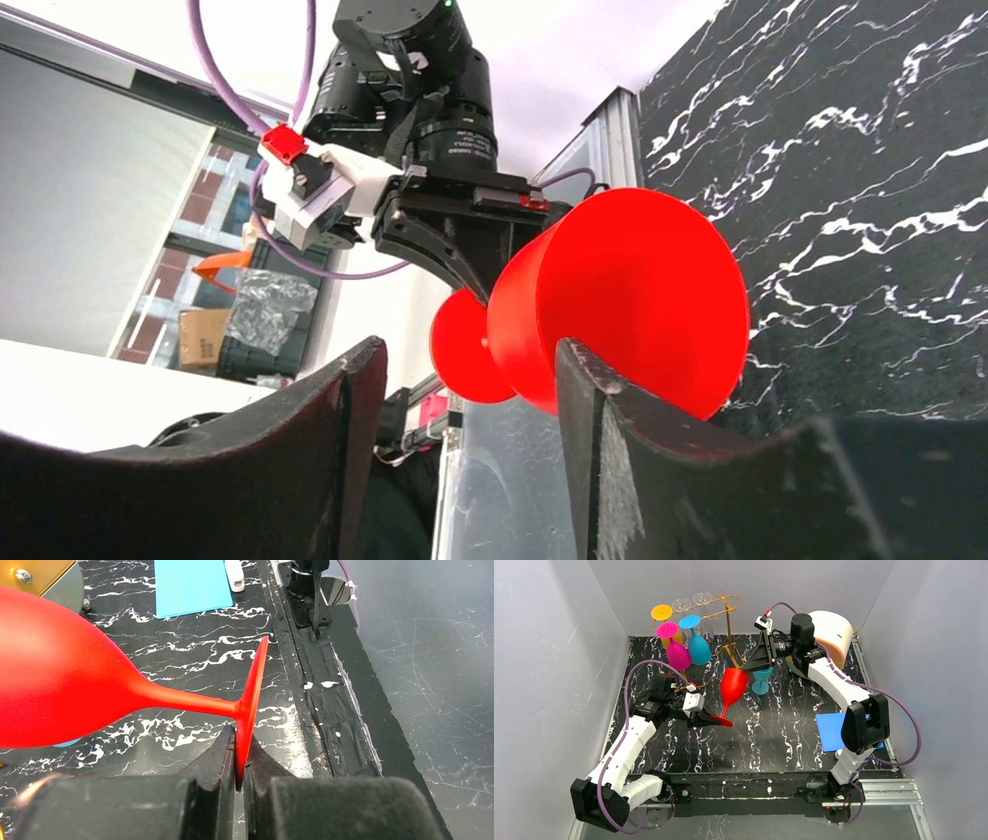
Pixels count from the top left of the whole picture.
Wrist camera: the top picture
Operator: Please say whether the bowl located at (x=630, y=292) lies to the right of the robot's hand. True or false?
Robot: True.
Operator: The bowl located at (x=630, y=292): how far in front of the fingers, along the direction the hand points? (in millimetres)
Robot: About 30 millimetres.
